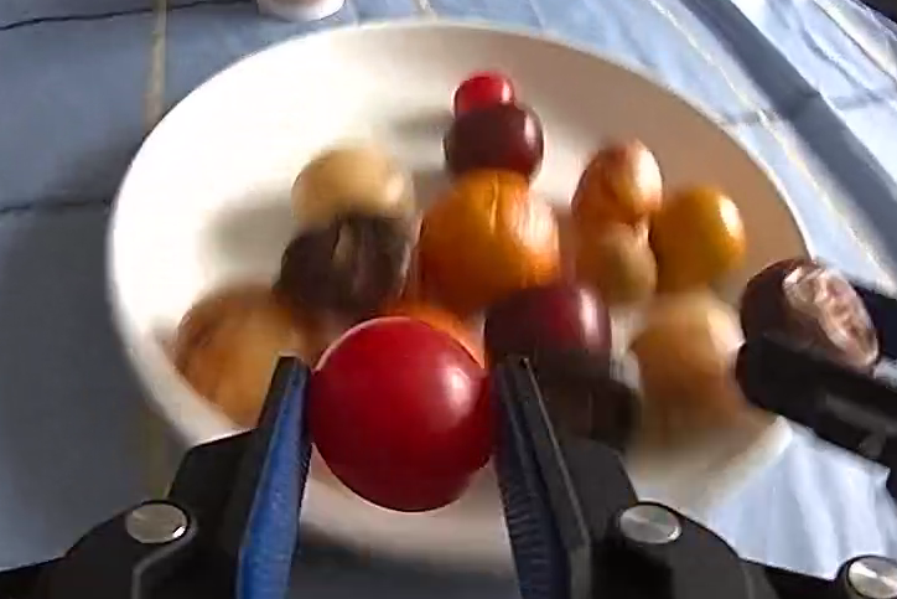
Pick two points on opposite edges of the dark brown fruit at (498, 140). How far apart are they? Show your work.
Physical span: about 3.8 cm
Edge pixels: (445, 138), (543, 142)
Span in pixels = sqrt((543 - 445)^2 + (142 - 138)^2) = 98 px
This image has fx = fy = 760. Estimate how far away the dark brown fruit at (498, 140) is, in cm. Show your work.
Distance = focal length * physical span / span in pixels = 760 * 3.8 / 98 = 29.5 cm
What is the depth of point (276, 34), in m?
0.42
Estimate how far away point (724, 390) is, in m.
0.21
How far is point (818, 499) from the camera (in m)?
0.22
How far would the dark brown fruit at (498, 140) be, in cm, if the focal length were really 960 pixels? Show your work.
Distance = focal length * physical span / span in pixels = 960 * 3.8 / 98 = 37.2 cm
